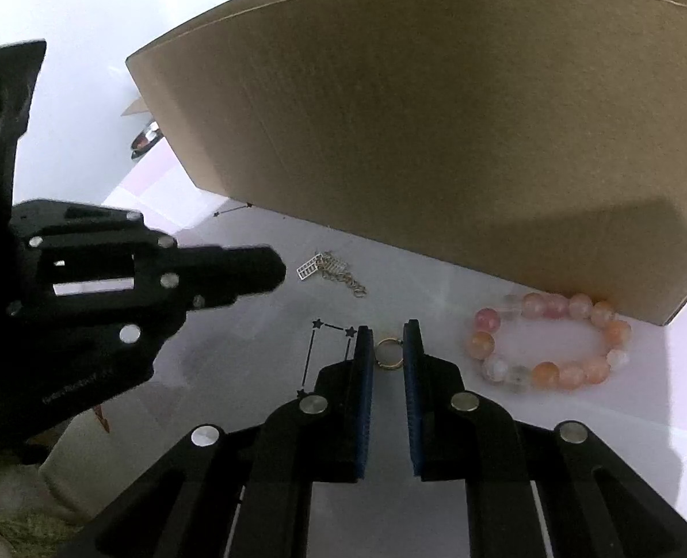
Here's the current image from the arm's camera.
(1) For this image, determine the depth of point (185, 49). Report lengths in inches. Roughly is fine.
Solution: 5 inches
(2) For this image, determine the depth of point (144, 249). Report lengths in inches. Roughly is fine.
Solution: 5 inches
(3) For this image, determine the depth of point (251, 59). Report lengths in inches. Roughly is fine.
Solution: 4 inches
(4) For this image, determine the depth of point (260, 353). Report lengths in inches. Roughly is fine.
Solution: 6 inches
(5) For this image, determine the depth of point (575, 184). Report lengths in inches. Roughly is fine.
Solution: 3 inches
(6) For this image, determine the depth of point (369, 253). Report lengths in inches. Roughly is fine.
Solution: 6 inches
